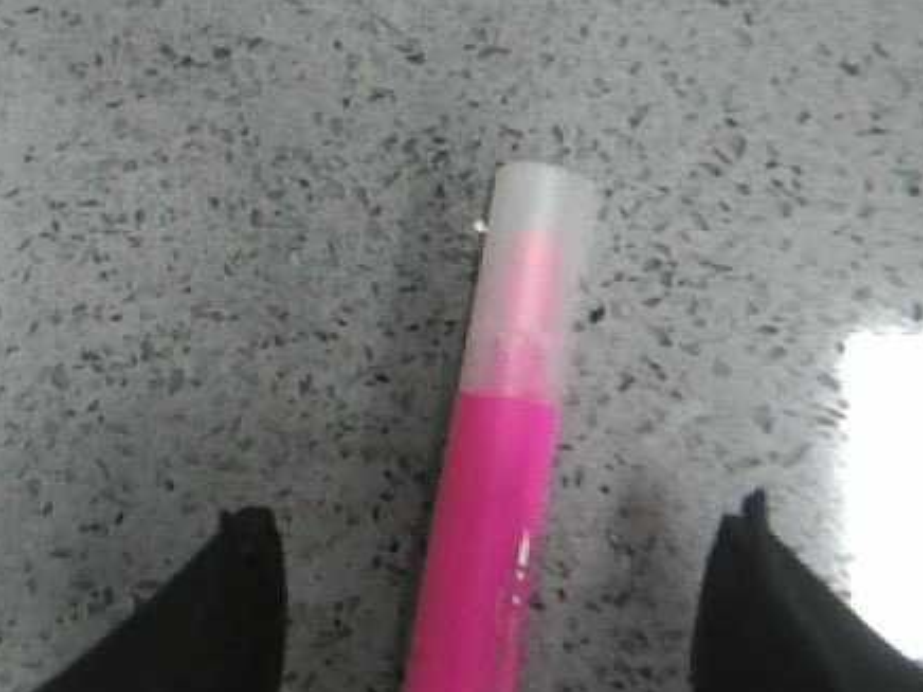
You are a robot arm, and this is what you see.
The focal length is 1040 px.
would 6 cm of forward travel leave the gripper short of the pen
no
